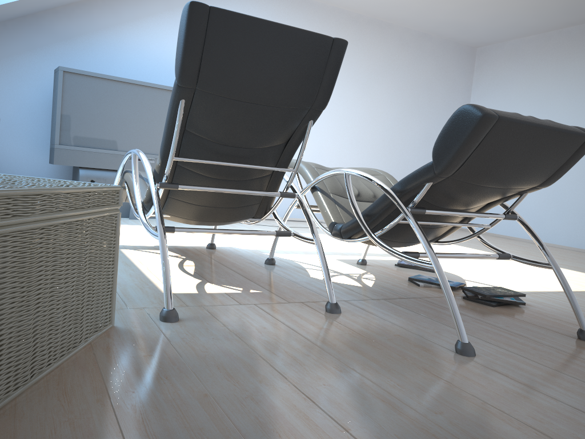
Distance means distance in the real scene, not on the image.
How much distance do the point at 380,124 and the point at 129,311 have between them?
5.99 m

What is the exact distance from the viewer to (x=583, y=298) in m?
3.27

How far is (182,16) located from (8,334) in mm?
1391

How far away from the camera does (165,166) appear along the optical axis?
2.41m

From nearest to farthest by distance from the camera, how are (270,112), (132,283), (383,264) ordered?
(270,112)
(132,283)
(383,264)

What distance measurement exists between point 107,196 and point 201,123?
0.71 metres

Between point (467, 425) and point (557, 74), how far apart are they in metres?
6.87

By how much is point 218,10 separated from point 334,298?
4.36ft

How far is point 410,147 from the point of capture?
7747mm

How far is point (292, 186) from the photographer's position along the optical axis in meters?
2.72

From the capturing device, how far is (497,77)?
7.77 m

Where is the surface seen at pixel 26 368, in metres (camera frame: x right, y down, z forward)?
(-0.67, 0.38, 1.28)

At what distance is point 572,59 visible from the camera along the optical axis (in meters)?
6.71

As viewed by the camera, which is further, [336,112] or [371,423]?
[336,112]

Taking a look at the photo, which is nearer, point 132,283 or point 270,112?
point 270,112

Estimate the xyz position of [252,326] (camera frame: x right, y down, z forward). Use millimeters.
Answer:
(-157, 421, 2001)

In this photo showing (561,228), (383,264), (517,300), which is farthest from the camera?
(561,228)

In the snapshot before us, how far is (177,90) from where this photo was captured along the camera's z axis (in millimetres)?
2120

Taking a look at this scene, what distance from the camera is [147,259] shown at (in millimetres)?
3176

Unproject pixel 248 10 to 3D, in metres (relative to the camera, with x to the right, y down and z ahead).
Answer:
(-0.54, -2.60, 6.29)

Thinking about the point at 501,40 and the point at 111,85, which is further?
the point at 501,40

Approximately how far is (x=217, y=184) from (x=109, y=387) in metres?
1.35

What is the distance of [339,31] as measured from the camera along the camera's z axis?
6924 mm
